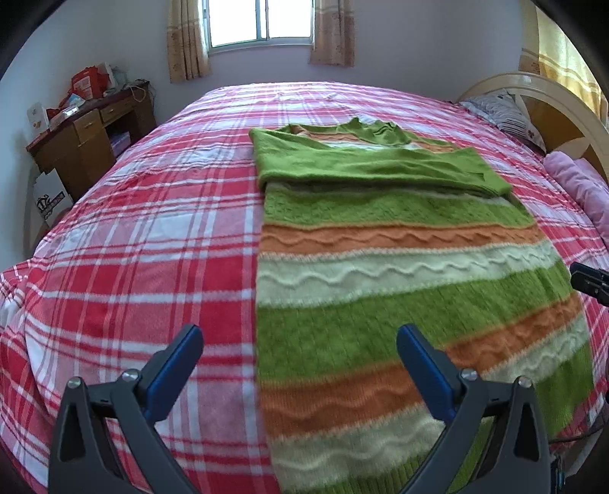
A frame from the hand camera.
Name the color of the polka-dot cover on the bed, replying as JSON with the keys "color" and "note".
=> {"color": "red and white", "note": "The cover has a plaid pattern, not polka dots."}
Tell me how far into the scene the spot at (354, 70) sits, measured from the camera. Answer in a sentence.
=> The camera is separated from the spot at (354, 70) by 58.9 inches.
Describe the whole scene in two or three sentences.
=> This is a bedroom with a large bed under a red and white plaid cover, and a striped knitted garment is spread out on top of it. A wooden desk with items on it stands in the far left corner, and a window with patterned curtains is in the back wall. Black and blue gripper fingers reach in from the bottom of the view.
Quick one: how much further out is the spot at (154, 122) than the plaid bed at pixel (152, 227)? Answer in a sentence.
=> The camera's distance to the spot at (154, 122) is greater than its distance to the plaid bed at pixel (152, 227) by 55.2 inches.
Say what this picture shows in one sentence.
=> A striped green, orange and cream knitted garment lies on a bed with a red and white plaid cover, with robot grippers in the foreground.
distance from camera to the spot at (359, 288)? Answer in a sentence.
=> The scene depth at the spot at (359, 288) is 6.0 inches.
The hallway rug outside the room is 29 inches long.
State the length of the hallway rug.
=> The hallway rug is 29 inches long.
